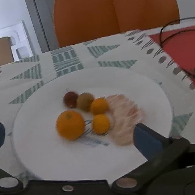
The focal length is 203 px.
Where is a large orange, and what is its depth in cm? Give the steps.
Location: (71, 124)
Edges: (57, 117), (83, 132)
Span in the image = √((83 − 57)² + (132 − 117)²) = 30 px
True span ≈ 3.9 cm
Depth = focal length × true span ÷ span in the image = 203 × 3.9 ÷ 30 = 26.4 cm
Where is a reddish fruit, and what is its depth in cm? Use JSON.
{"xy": [70, 99], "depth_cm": 31.1}
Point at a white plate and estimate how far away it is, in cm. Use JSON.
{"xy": [151, 87], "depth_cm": 26.5}
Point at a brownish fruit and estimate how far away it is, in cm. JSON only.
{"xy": [85, 101], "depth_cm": 29.4}
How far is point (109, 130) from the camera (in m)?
0.26
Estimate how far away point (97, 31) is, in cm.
72.0
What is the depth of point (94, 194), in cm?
5.2
